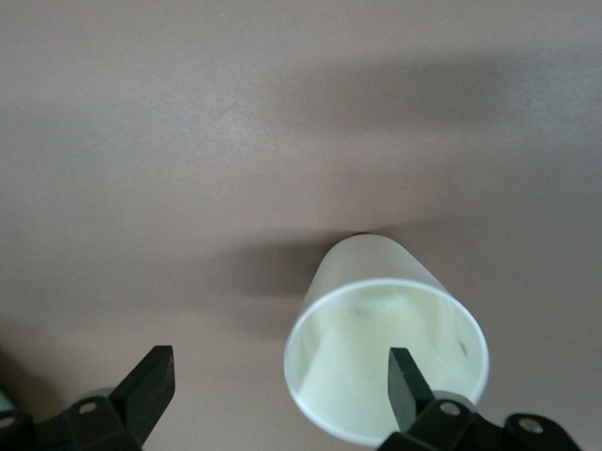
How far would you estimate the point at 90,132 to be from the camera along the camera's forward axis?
20.3cm

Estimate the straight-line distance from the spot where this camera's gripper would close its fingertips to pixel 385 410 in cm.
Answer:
5.0

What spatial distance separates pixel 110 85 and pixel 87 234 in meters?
0.091

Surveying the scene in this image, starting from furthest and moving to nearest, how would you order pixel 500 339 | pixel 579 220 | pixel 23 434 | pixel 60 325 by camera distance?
pixel 60 325, pixel 500 339, pixel 579 220, pixel 23 434

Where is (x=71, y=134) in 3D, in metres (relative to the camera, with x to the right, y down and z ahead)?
(-0.131, -0.054, 0.205)

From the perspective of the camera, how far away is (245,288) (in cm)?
22.6

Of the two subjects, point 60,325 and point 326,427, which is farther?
point 60,325

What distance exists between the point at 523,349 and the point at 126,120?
27.2cm

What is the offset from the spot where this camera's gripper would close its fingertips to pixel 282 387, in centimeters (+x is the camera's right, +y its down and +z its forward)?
(-0.4, 4.6, 8.3)

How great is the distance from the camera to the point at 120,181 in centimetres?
21.1

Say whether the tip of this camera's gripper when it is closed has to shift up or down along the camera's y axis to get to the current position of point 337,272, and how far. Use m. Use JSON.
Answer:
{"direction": "up", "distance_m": 0.044}

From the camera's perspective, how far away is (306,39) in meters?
0.181

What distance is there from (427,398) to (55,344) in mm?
253

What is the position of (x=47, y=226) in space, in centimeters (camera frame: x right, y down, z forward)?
(-15.9, -0.2, 22.3)

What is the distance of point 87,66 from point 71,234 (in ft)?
0.326

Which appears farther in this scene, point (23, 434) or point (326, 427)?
point (326, 427)

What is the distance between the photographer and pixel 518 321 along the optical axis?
0.220 m

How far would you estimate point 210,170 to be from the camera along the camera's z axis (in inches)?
8.07

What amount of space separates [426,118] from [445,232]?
0.064 m

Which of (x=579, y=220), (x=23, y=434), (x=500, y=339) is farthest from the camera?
(x=500, y=339)

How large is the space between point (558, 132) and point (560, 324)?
0.115m

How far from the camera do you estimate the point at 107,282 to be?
0.232m

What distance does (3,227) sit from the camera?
0.741ft

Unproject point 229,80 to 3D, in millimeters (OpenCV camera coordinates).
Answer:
(-39, -78, 190)

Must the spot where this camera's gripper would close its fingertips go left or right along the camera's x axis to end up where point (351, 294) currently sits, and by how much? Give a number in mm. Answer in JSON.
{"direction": "right", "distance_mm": 39}

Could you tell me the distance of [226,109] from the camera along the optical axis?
19.4 cm

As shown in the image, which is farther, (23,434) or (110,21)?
(110,21)
